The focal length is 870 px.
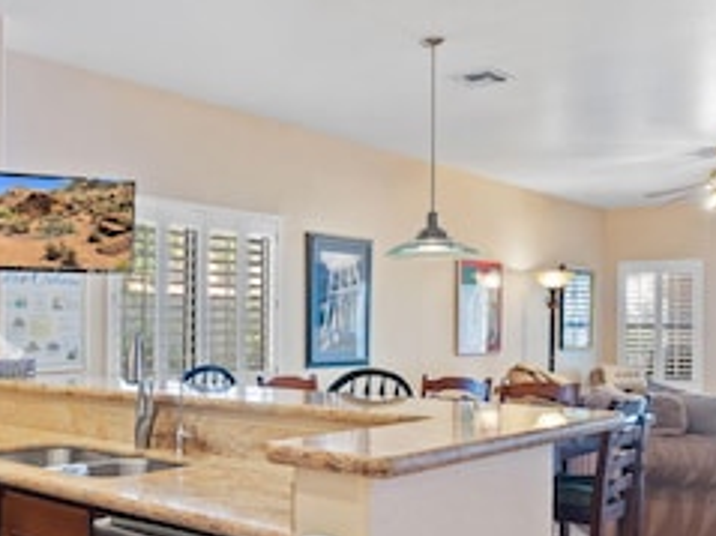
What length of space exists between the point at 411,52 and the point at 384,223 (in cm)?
257

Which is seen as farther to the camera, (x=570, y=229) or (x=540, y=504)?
(x=570, y=229)

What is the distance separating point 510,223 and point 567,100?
3341 mm

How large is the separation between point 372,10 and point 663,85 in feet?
6.94

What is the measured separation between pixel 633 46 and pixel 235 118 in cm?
245

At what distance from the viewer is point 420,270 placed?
757 cm

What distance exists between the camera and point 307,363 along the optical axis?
620 centimetres

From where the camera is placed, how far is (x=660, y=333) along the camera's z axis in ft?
33.6

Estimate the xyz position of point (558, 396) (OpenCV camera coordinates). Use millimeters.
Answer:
(1158, 786, 5387)

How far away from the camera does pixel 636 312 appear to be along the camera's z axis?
34.3 ft

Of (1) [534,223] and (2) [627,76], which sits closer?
(2) [627,76]

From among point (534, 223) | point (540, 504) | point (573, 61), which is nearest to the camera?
point (540, 504)

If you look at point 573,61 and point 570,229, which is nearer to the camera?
point 573,61

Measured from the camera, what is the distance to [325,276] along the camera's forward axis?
6.37m

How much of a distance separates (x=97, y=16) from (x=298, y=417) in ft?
7.79

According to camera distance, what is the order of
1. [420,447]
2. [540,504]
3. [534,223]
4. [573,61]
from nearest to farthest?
[420,447] < [540,504] < [573,61] < [534,223]

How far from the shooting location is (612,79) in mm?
5252

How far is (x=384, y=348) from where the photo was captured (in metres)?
7.09

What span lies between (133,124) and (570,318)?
20.5ft

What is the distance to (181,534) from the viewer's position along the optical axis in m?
1.93

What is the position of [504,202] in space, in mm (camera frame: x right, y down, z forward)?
(1364, -615, 8860)

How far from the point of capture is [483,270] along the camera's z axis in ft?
27.7

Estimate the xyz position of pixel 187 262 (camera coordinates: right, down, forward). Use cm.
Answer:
(-108, -3, 531)
